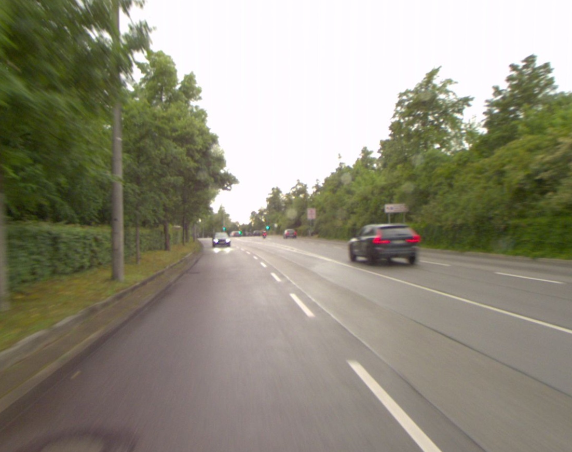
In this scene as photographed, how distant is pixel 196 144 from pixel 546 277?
52.5 feet

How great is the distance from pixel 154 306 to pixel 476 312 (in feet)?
22.0

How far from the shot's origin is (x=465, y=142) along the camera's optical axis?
3323cm

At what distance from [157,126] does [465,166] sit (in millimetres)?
21284

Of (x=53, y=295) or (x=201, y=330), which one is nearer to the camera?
(x=201, y=330)

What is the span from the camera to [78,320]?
7.28 m

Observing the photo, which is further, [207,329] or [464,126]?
[464,126]

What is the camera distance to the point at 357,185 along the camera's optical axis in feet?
183

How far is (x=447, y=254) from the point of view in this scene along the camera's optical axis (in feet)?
84.0

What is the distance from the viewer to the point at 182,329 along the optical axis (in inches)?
314

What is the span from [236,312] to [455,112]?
114 feet

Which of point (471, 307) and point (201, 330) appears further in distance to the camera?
point (471, 307)

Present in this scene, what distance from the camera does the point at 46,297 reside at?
8.42 meters

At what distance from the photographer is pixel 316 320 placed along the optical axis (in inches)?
342

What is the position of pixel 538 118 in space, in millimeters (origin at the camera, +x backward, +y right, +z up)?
(-25294, 12255, 5327)

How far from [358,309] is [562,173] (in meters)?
14.0

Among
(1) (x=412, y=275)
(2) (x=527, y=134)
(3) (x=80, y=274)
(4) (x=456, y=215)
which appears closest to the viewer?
(3) (x=80, y=274)

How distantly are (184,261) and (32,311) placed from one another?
46.8 ft

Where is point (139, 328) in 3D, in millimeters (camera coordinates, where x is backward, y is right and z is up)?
(-8278, -2723, -1859)

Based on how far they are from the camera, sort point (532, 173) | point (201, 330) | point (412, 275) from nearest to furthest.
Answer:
point (201, 330) → point (412, 275) → point (532, 173)

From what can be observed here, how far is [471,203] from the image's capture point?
26492 millimetres

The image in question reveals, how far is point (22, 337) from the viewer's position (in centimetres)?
580

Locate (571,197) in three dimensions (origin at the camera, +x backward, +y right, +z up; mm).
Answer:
(-18091, 9881, 991)
